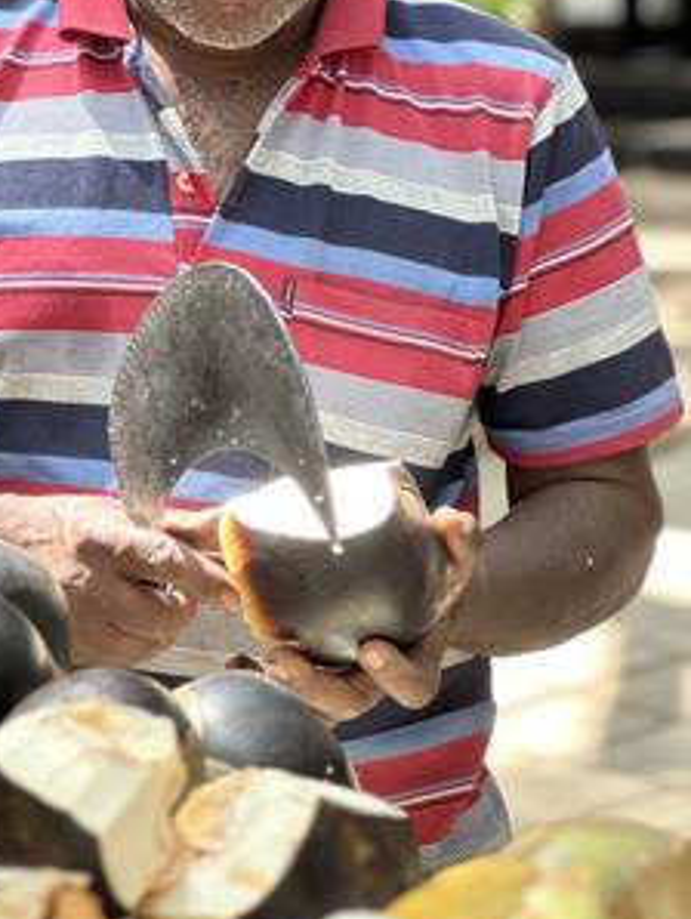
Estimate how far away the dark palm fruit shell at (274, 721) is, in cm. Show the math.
Endpoints: (174, 691), (353, 786)
True size ≈ 12.2 cm
Size in the image = √((353 − 174)² + (786 − 691)²) = 203 px
Focal length ≈ 2910 px
Distance from the camera = focal length × true size ÷ size in the image = 2910 × 12.2 ÷ 203 = 174.9 cm
